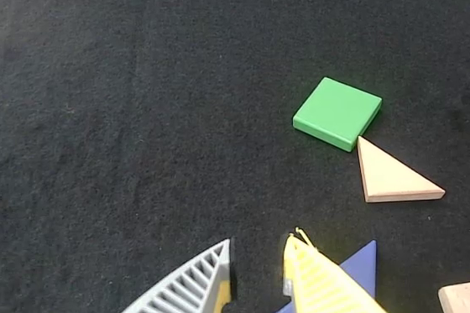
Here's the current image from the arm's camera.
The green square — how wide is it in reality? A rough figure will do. approximately 0.04 m
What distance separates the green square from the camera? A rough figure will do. approximately 0.20 m
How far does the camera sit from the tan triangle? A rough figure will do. approximately 0.18 m
